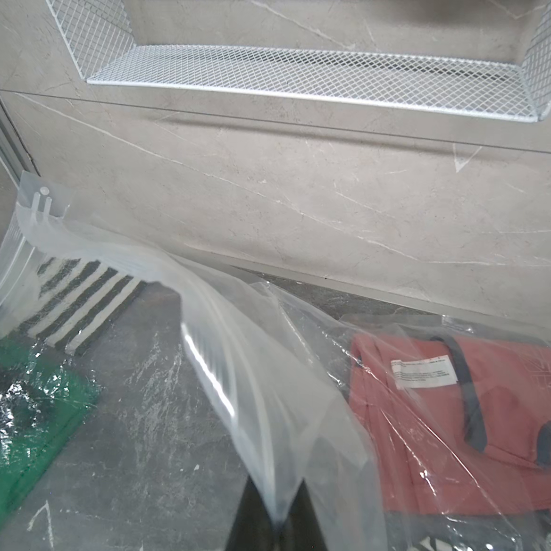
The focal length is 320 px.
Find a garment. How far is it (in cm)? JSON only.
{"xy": [437, 476], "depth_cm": 33.7}
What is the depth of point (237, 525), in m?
0.06
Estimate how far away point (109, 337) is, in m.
0.45
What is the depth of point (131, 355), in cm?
43.4
